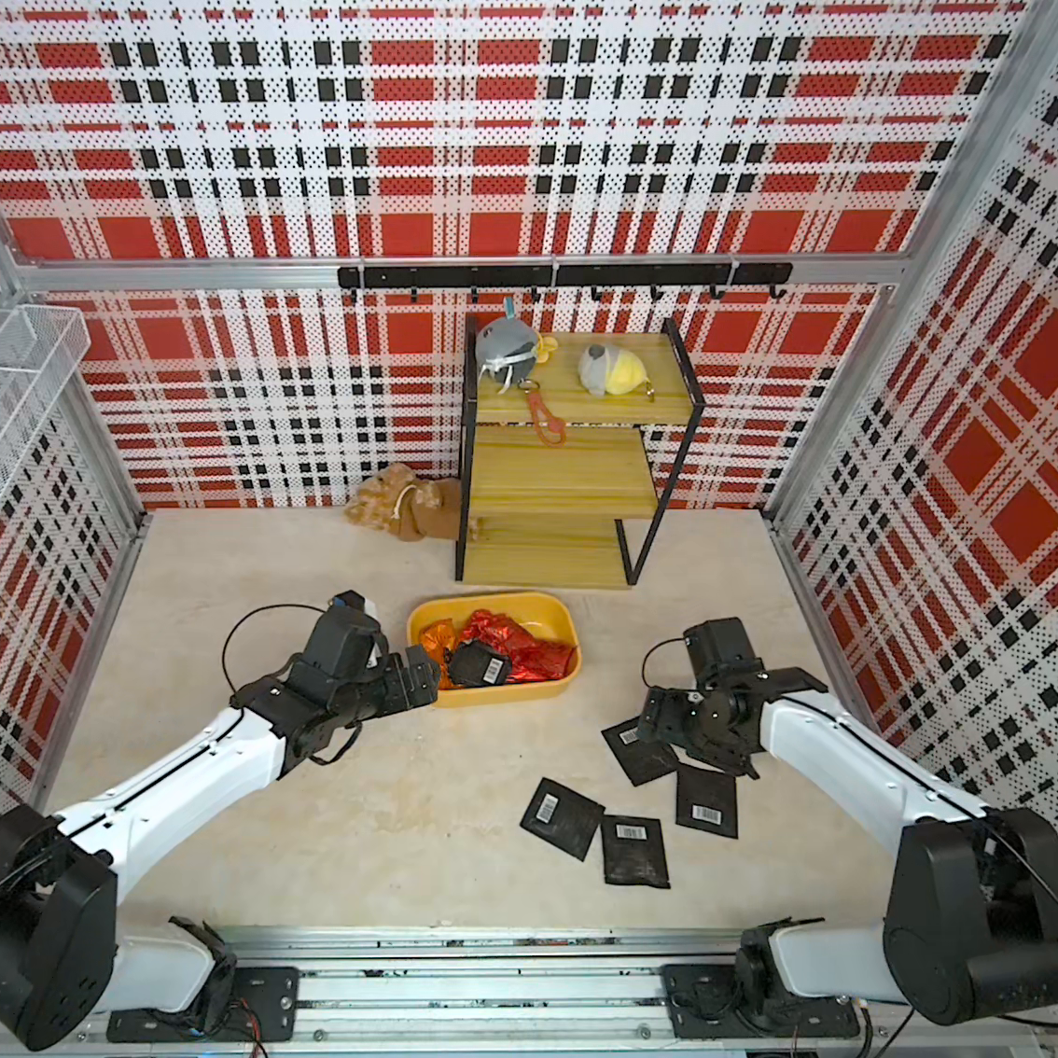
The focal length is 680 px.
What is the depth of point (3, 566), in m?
0.917
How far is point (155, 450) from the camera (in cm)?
119.4
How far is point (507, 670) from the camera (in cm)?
99.5
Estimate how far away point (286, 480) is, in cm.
125.6
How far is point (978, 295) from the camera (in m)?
0.835
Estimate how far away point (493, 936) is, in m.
0.823
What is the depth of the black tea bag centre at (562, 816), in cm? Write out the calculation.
Opposite edges: (529, 800), (595, 833)
Physical size ≈ 9.2 cm
Apparent size = √((595 - 529)² + (833 - 800)²) = 74 px
Depth = focal length · physical size / apparent size = 680 · 9.2 / 74 = 84.5 cm
